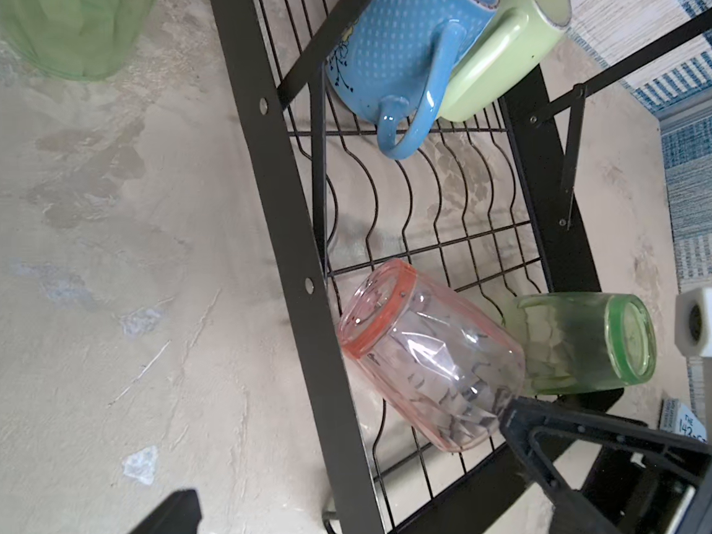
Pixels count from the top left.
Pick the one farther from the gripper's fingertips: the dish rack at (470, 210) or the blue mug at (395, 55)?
dish rack
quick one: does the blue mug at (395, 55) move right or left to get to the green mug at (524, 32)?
right
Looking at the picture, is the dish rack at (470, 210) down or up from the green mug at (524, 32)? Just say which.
down
